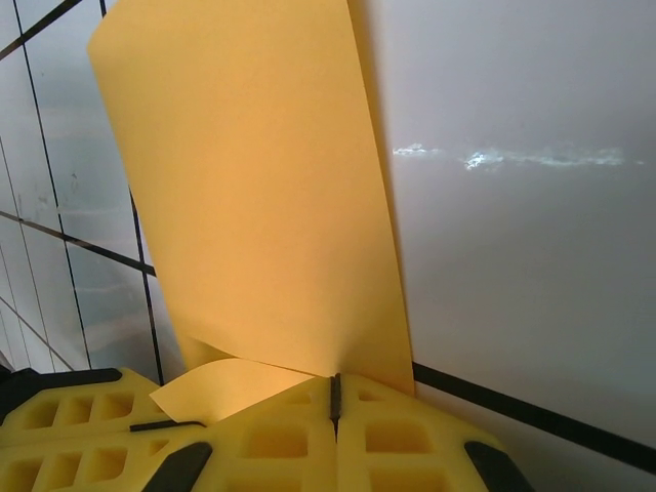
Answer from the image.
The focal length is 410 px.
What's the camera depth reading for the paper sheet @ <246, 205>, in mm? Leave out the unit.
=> 101
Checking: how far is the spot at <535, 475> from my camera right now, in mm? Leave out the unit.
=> 69
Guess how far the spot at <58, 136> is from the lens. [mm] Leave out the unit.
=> 194
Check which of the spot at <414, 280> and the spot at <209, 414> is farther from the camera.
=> spot at <209, 414>
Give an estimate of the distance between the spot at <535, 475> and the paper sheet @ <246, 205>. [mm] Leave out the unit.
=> 82
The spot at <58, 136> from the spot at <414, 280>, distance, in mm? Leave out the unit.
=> 197
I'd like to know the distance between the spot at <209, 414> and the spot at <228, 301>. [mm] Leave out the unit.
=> 39
